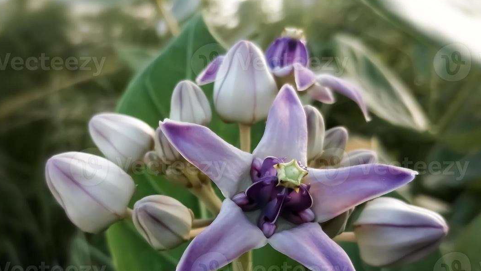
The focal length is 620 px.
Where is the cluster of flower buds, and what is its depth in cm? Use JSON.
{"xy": [266, 167], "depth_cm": 10.1}
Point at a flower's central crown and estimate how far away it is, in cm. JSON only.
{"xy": [277, 194], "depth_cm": 9.9}
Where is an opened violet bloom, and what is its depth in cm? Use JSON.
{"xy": [276, 196], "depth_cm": 10.0}
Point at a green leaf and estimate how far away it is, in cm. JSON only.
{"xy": [161, 264], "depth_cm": 13.7}
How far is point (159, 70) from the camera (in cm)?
14.3
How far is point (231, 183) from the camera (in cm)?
10.0
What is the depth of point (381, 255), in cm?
10.6
